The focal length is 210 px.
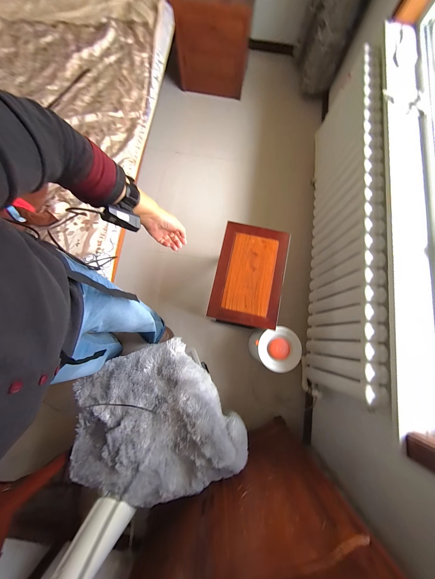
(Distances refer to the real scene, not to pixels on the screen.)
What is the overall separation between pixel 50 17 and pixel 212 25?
0.85m

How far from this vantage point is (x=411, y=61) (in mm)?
895

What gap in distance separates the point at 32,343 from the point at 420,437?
2.901 feet

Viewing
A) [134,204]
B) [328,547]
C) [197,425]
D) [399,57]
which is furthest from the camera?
[399,57]

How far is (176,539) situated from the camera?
0.77m

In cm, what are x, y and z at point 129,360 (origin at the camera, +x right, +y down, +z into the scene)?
(-38.0, 30.7, 91.8)

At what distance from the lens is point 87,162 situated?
1.087ft

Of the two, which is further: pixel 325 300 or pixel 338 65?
pixel 338 65

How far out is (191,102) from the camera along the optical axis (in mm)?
1531

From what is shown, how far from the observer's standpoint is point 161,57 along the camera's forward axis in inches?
44.09

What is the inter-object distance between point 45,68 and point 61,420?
1780 mm

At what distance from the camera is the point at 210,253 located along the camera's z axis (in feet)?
4.41

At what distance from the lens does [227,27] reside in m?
1.20

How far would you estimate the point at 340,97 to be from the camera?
3.868ft

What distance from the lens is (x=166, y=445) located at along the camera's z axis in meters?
0.84

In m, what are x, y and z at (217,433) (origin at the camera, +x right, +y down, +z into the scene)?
(0.001, 0.550, 0.807)

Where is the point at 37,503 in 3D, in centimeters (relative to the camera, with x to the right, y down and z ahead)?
(-82.8, 98.8, 97.5)

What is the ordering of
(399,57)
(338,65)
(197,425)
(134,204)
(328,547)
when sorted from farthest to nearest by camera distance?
(338,65), (399,57), (197,425), (328,547), (134,204)

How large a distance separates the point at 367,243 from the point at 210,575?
41.91 inches

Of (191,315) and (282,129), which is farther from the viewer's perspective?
(282,129)

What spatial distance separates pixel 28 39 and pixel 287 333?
1928mm

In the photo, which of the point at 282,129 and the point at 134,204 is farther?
the point at 282,129

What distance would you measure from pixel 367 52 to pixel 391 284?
109.4 centimetres
